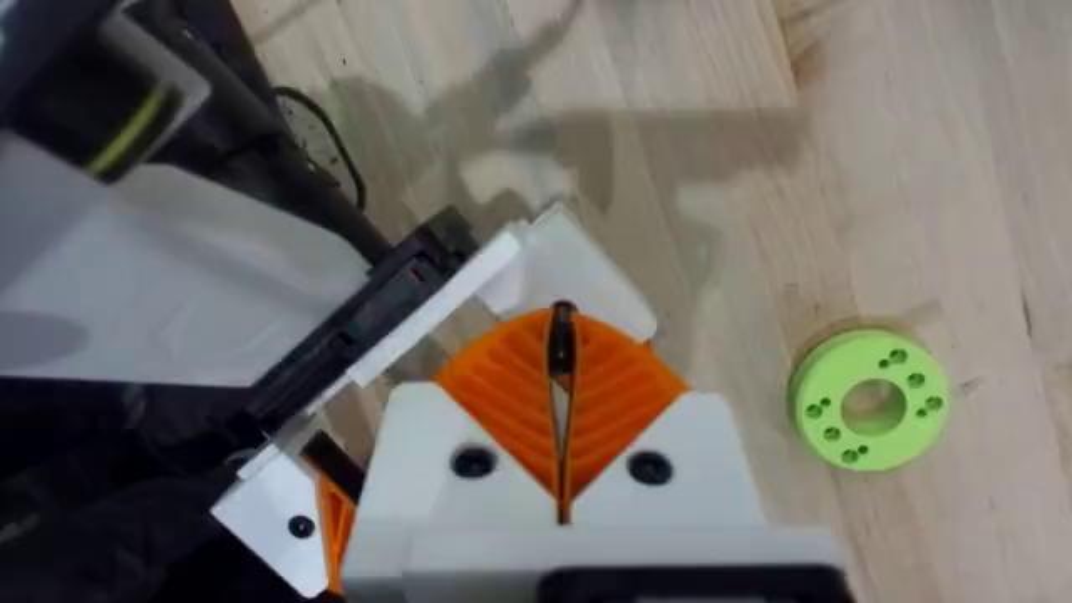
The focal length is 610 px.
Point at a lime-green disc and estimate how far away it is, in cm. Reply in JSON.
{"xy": [873, 438], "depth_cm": 36.0}
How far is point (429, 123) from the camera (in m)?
0.358
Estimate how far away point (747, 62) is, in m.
0.336
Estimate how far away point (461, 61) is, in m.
0.348
